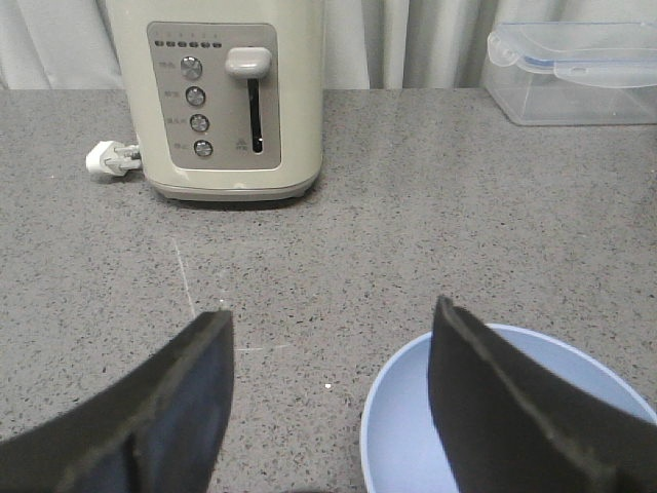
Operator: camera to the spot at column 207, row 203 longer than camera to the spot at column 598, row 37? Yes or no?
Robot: No.
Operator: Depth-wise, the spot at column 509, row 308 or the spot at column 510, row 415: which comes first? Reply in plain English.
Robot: The nearer to the camera, of the spot at column 509, row 308 and the spot at column 510, row 415, is the spot at column 510, row 415.
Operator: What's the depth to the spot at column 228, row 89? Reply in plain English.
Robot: From the lens, the spot at column 228, row 89 is about 13.8 inches away.
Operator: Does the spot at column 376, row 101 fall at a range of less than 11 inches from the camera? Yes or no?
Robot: No.
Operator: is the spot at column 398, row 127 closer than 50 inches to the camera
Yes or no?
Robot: Yes.
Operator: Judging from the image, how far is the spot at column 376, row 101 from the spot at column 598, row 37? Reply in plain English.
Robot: The spot at column 376, row 101 and the spot at column 598, row 37 are 10.1 inches apart.
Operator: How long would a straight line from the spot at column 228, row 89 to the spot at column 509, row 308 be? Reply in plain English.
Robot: The direct distance between the spot at column 228, row 89 and the spot at column 509, row 308 works out to 9.7 inches.
